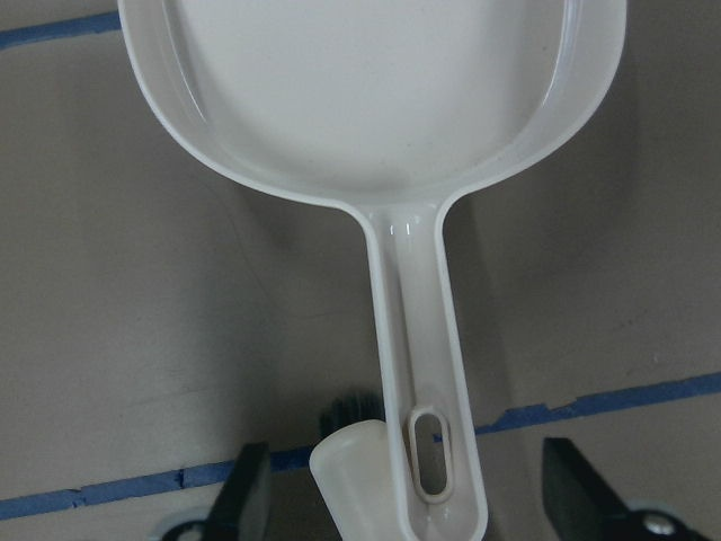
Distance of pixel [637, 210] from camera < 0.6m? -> yes
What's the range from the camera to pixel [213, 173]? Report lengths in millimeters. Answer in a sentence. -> Pixel [213, 173] is at a depth of 271mm.
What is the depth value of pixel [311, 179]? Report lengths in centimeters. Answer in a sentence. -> Pixel [311, 179] lies at roughly 26.9cm from the camera.
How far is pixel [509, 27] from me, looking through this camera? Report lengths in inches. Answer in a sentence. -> In this image, the depth of pixel [509, 27] is roughly 10.7in.
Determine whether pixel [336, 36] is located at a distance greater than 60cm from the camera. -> no
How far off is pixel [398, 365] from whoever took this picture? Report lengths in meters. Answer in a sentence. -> The distance from the camera to pixel [398, 365] is 0.194m.
